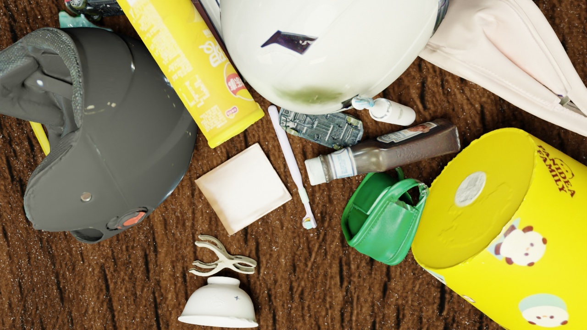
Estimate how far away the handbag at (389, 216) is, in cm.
55.5
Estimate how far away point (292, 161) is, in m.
0.604
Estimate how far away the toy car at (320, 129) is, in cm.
58.8
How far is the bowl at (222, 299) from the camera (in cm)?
63.7
